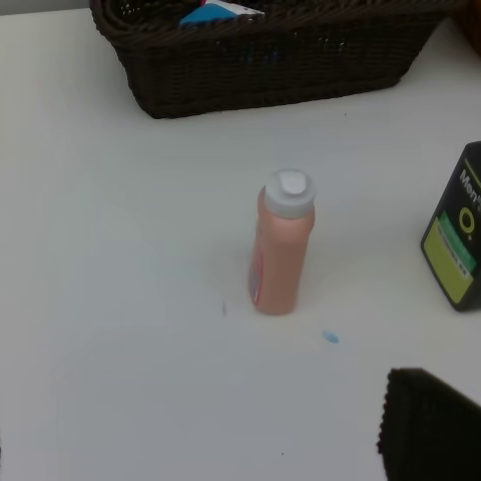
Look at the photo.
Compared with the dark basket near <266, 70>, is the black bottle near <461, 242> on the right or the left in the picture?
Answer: right
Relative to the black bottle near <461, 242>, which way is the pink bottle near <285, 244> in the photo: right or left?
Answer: left
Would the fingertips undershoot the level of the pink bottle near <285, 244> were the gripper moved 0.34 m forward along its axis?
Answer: No.
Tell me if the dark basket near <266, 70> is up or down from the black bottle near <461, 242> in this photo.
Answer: up
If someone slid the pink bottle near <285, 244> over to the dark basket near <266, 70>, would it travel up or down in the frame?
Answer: up
